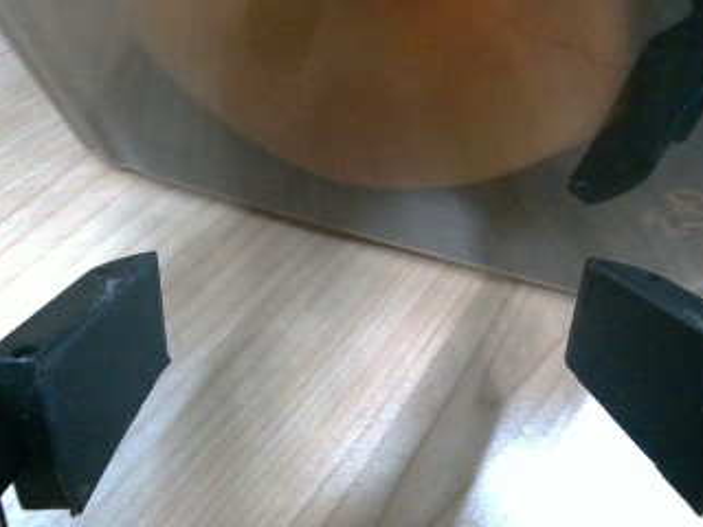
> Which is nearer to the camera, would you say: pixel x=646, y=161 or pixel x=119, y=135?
Pixel x=646, y=161
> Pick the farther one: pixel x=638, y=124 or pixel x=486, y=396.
Pixel x=486, y=396
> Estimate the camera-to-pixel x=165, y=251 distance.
Approximately 12.5 centimetres
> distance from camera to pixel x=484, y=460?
Approximately 11.4 centimetres
